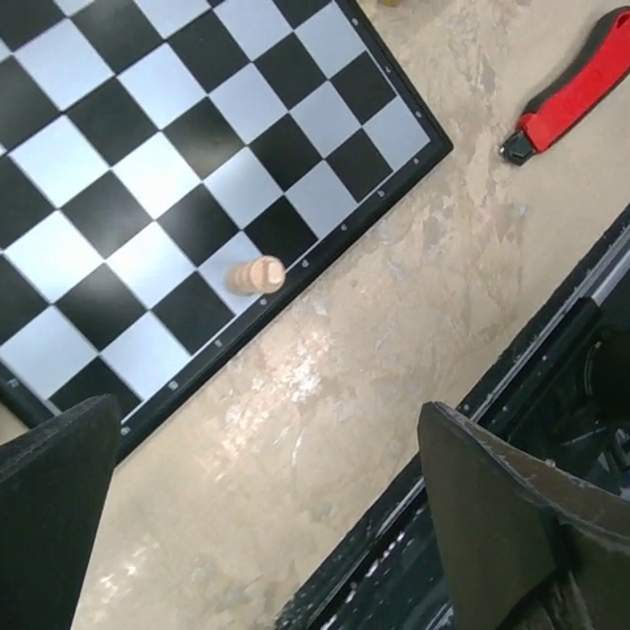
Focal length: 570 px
**teleop check: sideways distance from claw to the board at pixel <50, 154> in mm? Answer in a sentence.**
To be in line with the board, the fingertips should slide 108 mm left.

**Does the TCP fall short of the board after 360 mm along its heading? Return a boolean.**
false

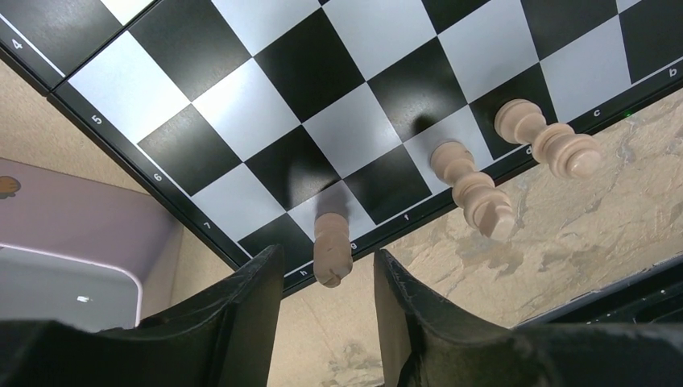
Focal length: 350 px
**teleop check: sideways distance from claw to the board at pixel <276, 106> in mm? Answer in a sentence.**
To be in line with the board at pixel <276, 106>, the fingertips should slide 21 mm left.

**Does the TCP fall short of the board at pixel <276, 106> after 70 mm along its heading? Return a boolean.**
false

